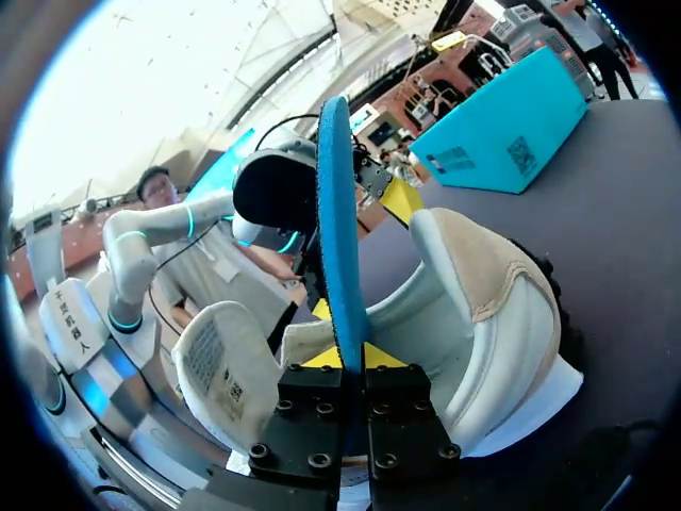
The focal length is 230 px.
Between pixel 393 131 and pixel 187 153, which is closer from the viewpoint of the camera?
pixel 187 153

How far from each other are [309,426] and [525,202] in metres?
0.305

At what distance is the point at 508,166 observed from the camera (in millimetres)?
223

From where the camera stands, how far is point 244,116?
15.237 feet

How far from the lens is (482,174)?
29.4cm

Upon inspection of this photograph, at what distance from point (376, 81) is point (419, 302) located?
7.888 meters

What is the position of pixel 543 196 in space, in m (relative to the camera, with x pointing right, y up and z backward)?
(0.225, 0.079, -0.190)

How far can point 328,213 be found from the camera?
0.083m

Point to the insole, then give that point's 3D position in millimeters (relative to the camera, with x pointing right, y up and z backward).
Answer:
[332,192], at (-9, 26, -82)

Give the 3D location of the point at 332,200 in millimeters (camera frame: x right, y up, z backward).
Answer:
(-9, 23, -82)

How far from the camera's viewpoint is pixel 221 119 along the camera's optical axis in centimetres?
417.7

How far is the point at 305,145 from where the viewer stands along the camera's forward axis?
0.243m

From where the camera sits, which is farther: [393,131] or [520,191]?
[393,131]

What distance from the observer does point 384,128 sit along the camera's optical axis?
19.790 feet

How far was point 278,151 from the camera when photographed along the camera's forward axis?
0.173m

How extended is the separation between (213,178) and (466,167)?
1600mm

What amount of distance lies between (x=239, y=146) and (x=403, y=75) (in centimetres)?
690.9

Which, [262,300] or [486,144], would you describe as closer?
[486,144]
